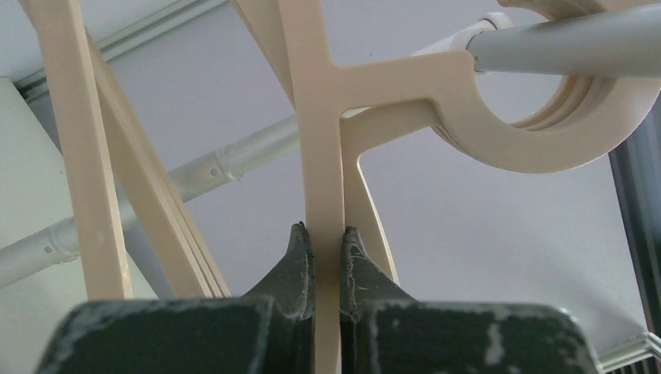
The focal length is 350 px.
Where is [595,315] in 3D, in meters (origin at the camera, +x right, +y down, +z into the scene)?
(0.622, 0.301, 0.798)

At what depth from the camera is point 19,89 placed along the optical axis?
58.2 centimetres

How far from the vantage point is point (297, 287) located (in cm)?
8.3

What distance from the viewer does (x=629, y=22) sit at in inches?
4.53

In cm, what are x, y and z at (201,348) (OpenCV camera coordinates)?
(-1.2, 1.5, 3.1)

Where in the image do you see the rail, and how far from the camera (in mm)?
(573, 36), 132 mm

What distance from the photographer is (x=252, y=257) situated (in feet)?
2.33

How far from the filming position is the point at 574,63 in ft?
0.44

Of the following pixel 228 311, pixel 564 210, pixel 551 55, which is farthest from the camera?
pixel 564 210

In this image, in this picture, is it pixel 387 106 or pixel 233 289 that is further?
pixel 233 289

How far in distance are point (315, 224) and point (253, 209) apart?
580 mm

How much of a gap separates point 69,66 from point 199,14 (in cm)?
53.8

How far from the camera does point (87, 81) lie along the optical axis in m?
0.12

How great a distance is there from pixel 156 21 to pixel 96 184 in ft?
1.84

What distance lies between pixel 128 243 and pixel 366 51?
0.57 m

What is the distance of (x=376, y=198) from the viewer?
2.258 ft

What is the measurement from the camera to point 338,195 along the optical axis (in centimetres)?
12.3

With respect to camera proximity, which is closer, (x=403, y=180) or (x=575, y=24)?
(x=575, y=24)
